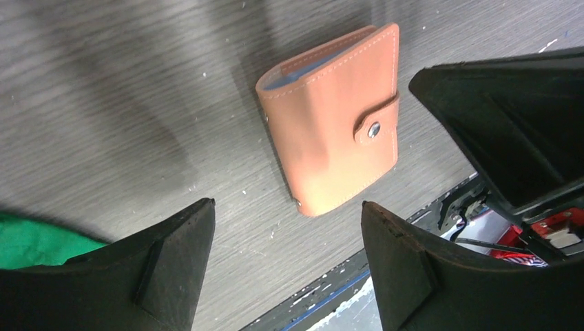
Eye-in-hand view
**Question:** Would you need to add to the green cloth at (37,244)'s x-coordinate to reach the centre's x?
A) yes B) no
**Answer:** A) yes

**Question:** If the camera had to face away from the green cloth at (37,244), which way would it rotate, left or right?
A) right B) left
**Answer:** A) right

